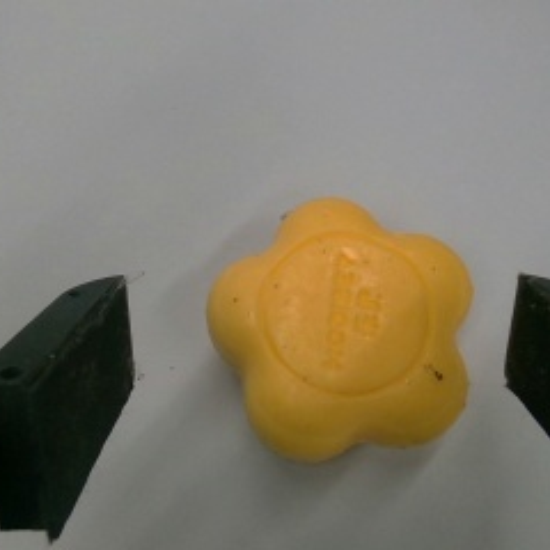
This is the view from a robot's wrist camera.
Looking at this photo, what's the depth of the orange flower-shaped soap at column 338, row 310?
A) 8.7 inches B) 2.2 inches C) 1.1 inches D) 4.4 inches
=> D
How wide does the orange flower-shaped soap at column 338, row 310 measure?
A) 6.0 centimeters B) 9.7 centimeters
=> A
